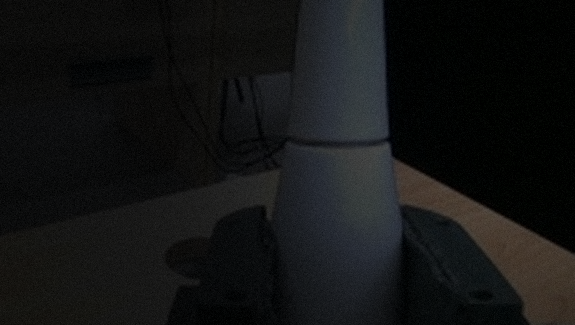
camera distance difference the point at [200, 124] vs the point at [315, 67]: 1.487 m
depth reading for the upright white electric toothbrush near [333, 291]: 0.093 m
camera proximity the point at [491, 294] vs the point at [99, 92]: The point at [491, 294]
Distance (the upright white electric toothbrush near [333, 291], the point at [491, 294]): 0.026 m
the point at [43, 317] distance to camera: 0.306 m
